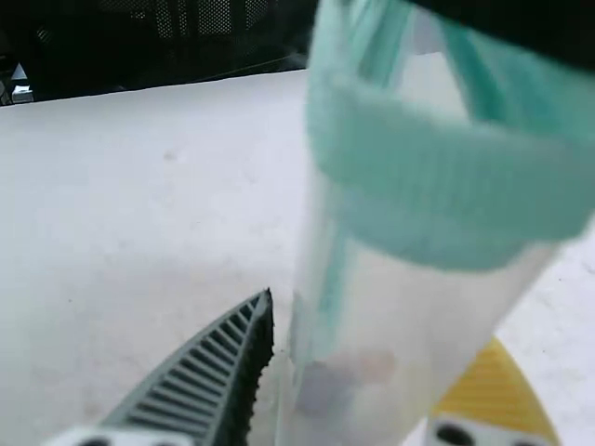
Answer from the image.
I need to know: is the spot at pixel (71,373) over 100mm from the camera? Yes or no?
yes
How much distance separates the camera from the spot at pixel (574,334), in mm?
271mm
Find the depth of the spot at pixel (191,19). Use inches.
20.3in
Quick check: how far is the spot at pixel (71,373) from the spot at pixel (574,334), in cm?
30.8cm
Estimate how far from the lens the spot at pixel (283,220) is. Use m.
0.326m
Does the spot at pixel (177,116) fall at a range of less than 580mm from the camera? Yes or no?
yes
